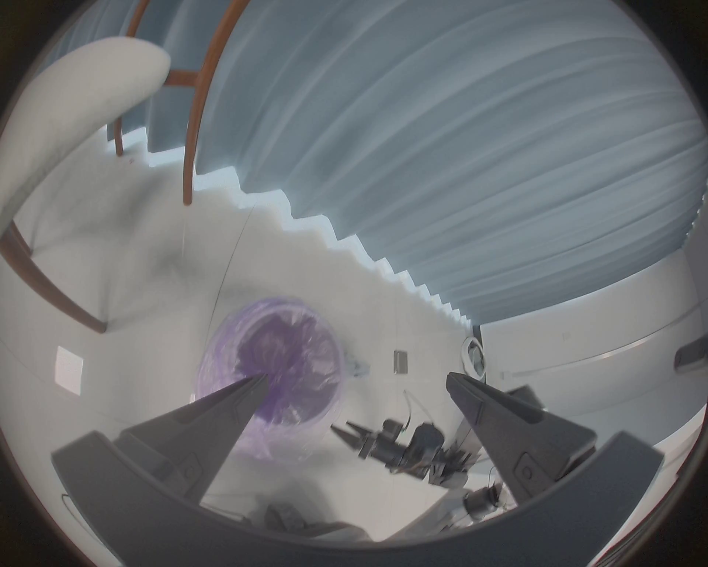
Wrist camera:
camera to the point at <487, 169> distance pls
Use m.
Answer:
0.46 m
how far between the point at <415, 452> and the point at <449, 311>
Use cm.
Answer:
139 cm
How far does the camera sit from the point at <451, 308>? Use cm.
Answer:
148 cm
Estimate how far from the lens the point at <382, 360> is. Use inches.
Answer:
32 in
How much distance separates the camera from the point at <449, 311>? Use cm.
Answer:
147 cm
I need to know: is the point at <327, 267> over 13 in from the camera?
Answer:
yep
